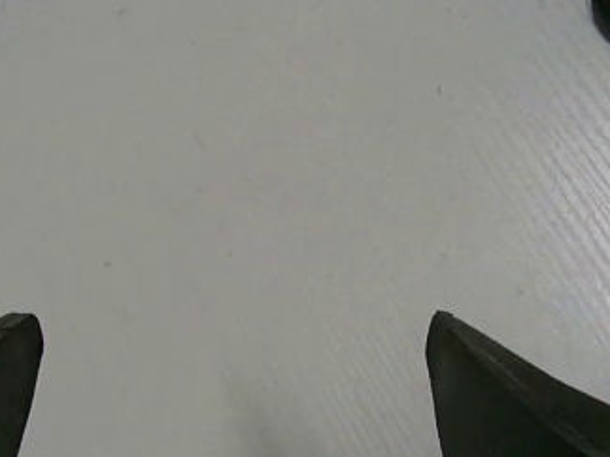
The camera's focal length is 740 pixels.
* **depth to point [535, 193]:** 11.6 inches.
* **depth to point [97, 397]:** 14.1 inches.
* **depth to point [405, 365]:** 11.8 inches.
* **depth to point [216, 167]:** 14.2 inches.
